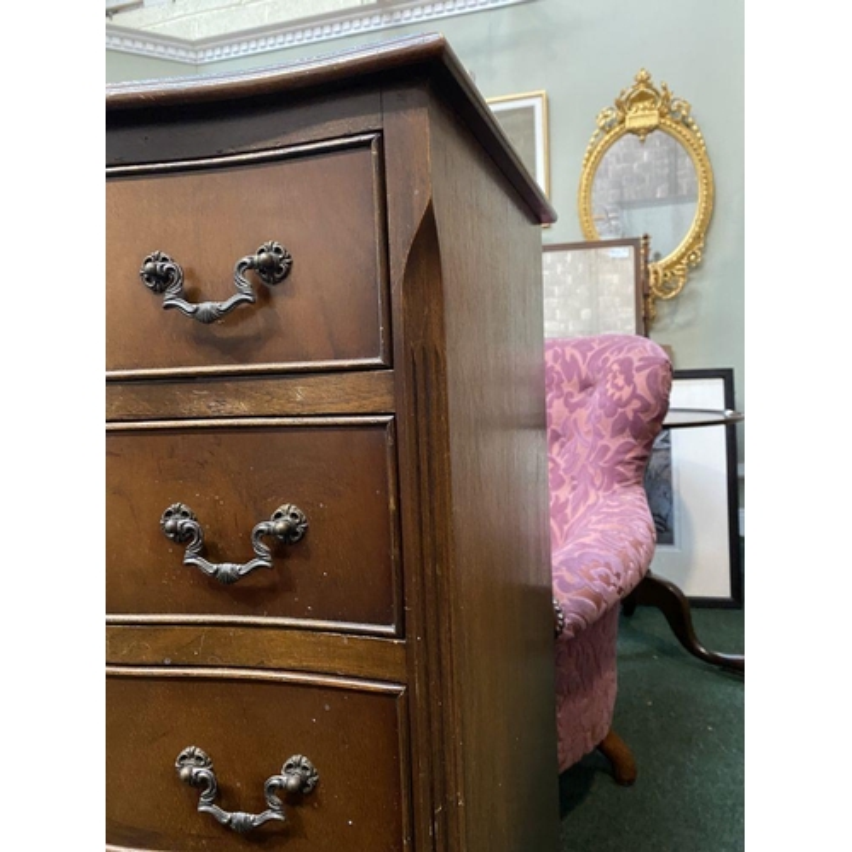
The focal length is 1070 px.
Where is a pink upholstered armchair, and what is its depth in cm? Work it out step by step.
Location: (597, 522)
Endpoints: (576, 760), (607, 334)
Size in the image = √((607 − 576)² + (760 − 334)²) = 427 px
Real size ≈ 94.2 cm
Distance = focal length × real size / size in the image = 1070 × 94.2 / 427 = 236.1 cm
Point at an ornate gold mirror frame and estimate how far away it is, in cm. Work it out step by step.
Location: (641, 123)
Endpoints: (638, 75), (672, 297)
Size in the image = √((672 − 638)² + (297 − 75)²) = 225 px
Real size ≈ 74.5 cm
Distance = focal length × real size / size in the image = 1070 × 74.5 / 225 = 354.3 cm
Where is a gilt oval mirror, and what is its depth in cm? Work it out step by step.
Location: (650, 183)
Endpoints: (636, 75), (653, 317)
Size in the image = √((653 − 636)² + (317 − 75)²) = 243 px
Real size ≈ 81.0 cm
Distance = focal length × real size / size in the image = 1070 × 81.0 / 243 = 356.7 cm
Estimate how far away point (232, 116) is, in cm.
154.0
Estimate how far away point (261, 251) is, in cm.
153.7
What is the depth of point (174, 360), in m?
1.573
